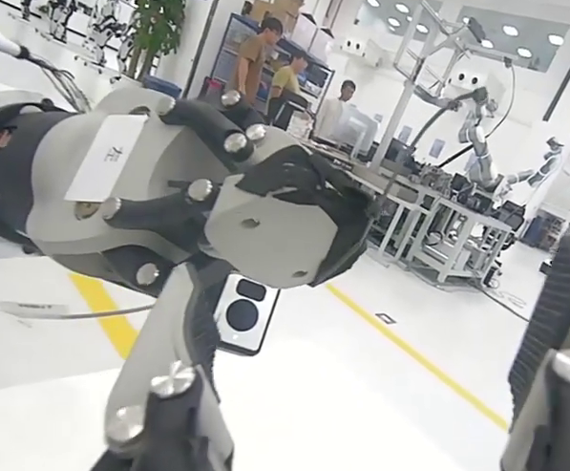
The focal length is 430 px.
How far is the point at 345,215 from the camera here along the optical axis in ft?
0.450

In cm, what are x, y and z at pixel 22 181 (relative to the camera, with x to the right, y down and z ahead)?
(-9.6, -1.9, 18.5)

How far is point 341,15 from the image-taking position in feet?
23.208

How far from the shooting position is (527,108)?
5650mm

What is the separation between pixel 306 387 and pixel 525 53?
23.200 ft

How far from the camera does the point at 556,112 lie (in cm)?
544.7

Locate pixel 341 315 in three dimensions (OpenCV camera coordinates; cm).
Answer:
(37.4, 50.5, 262.4)

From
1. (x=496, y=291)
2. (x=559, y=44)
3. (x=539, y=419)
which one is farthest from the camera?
(x=559, y=44)

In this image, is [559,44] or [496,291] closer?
[496,291]

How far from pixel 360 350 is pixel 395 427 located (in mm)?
1782

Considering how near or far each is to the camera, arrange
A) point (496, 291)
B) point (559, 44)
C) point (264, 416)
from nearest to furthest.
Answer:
point (264, 416) < point (496, 291) < point (559, 44)

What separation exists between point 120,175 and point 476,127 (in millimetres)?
4080

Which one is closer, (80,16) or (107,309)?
(107,309)

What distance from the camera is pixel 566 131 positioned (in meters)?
5.317

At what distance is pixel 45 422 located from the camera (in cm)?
42.0

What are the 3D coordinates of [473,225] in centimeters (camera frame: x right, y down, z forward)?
(187.1, -9.0, 393.3)

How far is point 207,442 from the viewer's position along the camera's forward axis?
81 mm

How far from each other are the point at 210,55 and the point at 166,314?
17.892ft

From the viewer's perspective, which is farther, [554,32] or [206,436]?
[554,32]

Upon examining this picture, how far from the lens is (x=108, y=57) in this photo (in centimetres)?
609.3

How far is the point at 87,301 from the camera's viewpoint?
1834 mm

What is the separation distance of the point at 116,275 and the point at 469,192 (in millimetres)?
4426

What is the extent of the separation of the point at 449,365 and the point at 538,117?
4.642 m
